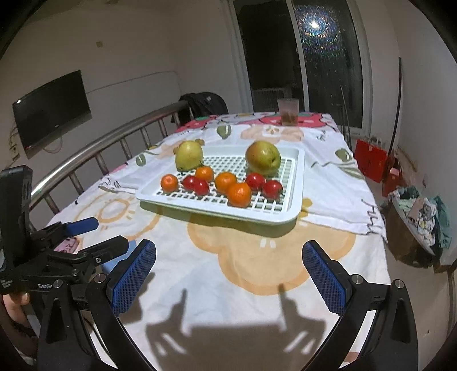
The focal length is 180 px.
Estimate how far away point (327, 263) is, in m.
0.07
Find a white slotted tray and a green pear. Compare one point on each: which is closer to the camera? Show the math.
White slotted tray: pixel (222, 159), depth ≈ 44.8 cm
Green pear: pixel (262, 156), depth ≈ 30.6 cm
Comparison: 30.6 < 44.8
Closer to the camera: green pear
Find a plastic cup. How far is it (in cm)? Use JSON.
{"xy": [288, 106], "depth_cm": 59.1}
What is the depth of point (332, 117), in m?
1.68
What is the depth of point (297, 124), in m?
0.64
